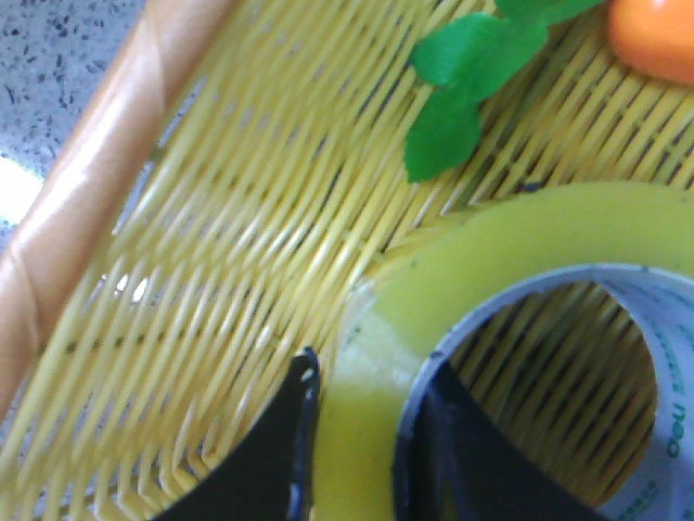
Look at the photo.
Find the tape. Give the pixel, then the depth in mm. [493, 232], 84 millimeters
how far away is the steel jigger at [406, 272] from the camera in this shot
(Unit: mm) not visible
The green leaf at [465, 81] is how far from the camera? (Unit: mm) 134
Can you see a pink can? no
